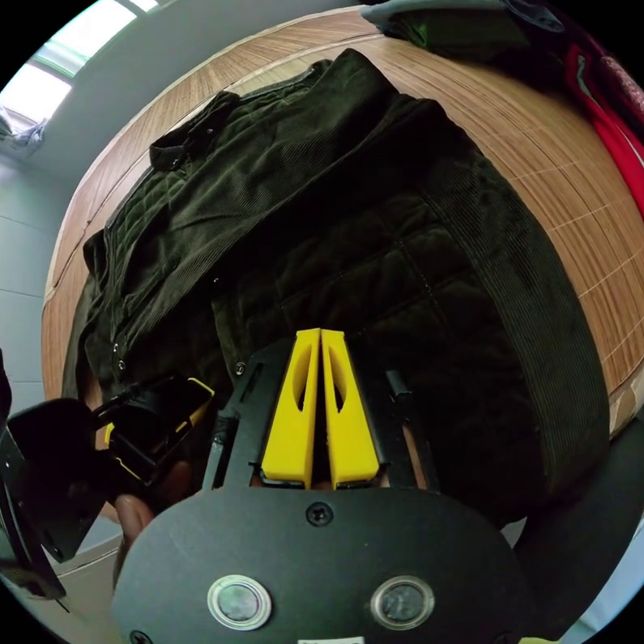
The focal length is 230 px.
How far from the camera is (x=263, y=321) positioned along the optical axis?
7.55 inches

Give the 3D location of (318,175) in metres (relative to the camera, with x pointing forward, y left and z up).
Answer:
(0.186, 0.004, 0.136)

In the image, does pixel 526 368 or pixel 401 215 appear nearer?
pixel 526 368

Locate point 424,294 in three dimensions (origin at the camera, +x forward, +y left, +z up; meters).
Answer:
(0.164, -0.080, 0.023)

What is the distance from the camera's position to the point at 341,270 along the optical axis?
0.184 meters

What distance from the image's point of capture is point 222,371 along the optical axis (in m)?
0.195

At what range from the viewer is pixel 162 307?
0.734ft

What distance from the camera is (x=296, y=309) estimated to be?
18.7cm

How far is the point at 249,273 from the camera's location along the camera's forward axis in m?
0.204

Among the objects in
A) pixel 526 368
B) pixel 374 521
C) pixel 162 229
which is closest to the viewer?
pixel 374 521

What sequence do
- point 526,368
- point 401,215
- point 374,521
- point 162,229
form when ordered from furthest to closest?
point 162,229, point 401,215, point 526,368, point 374,521

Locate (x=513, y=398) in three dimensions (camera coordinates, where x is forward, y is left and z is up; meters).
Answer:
(0.132, -0.153, -0.057)

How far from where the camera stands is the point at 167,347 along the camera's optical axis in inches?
8.62

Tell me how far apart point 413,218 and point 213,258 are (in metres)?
0.191

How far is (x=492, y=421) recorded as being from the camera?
134 millimetres

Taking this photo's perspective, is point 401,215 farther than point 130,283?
No

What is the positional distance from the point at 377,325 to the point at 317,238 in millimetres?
92

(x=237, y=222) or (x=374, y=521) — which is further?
(x=237, y=222)

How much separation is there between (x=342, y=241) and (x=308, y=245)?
0.030 meters

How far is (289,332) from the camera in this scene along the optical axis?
184mm

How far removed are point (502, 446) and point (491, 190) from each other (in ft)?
0.745

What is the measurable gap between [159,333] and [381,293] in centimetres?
24.4

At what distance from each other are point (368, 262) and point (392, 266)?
0.064 feet
